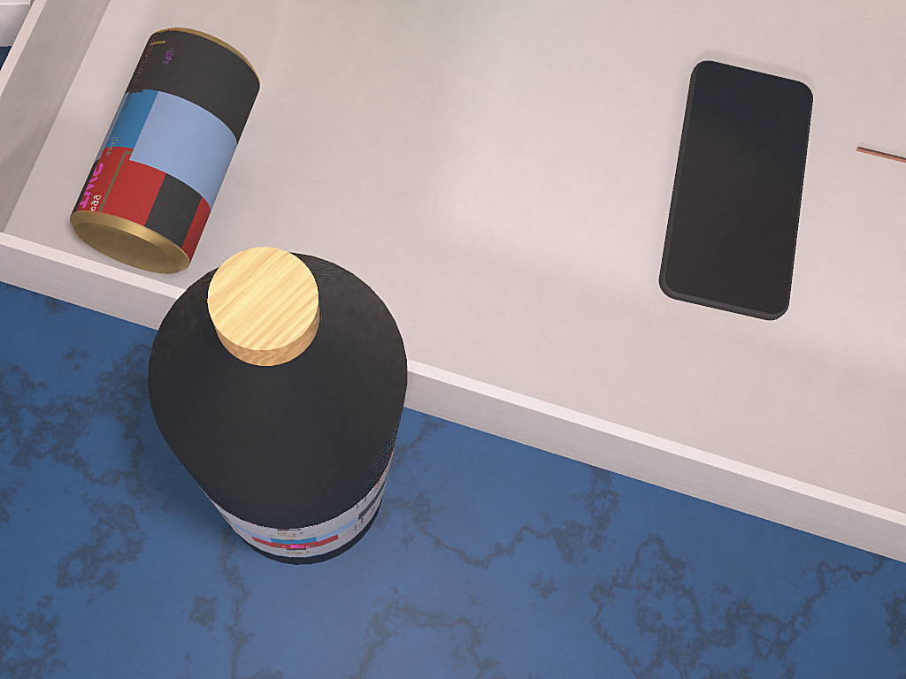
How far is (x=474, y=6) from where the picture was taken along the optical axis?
69.0cm

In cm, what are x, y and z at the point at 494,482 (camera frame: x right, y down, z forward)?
(2.3, 7.9, 60.7)

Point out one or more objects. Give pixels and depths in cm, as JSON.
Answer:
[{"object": "can", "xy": [166, 151], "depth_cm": 57.2}, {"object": "bottle", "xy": [282, 399], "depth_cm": 32.8}]

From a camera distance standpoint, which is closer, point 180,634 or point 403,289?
point 180,634

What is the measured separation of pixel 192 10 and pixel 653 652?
1.518 ft

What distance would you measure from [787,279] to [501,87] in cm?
20.8

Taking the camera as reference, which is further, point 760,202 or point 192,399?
point 760,202

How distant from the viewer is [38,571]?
1.873ft

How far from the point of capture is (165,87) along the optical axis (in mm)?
582

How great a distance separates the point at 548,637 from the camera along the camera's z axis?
586mm

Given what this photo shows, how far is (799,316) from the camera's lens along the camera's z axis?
650 millimetres

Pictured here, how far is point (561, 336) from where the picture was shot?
2.074 feet

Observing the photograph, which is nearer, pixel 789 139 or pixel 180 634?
pixel 180 634

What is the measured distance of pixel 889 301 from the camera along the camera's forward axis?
2.160 feet

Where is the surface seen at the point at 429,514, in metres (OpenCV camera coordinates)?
(-0.013, 0.096, 0.599)

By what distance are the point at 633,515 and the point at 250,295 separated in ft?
1.190

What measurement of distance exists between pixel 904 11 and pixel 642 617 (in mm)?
432

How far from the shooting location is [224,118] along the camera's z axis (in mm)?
595
